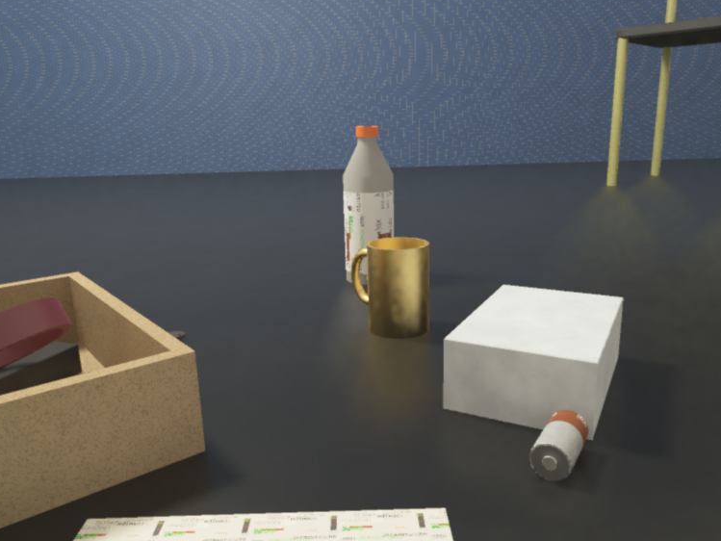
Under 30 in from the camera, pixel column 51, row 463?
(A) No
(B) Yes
(B) Yes
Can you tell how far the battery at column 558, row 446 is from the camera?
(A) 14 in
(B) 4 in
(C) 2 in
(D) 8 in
(A) 14 in
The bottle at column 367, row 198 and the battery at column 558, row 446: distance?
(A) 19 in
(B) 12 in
(A) 19 in
